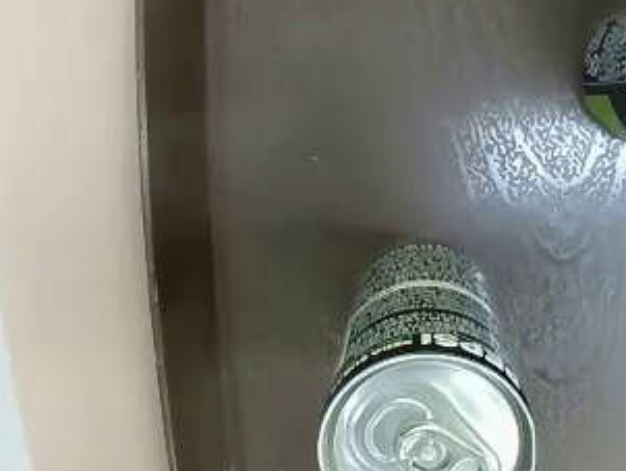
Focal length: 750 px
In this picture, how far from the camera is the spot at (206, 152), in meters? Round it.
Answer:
0.28
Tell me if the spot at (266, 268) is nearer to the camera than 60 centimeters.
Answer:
yep
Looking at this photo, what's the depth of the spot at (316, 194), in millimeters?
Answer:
279
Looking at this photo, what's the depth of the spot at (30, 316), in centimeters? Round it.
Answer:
30
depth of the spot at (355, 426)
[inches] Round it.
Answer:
7
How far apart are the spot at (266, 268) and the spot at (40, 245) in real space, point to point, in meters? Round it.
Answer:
0.10
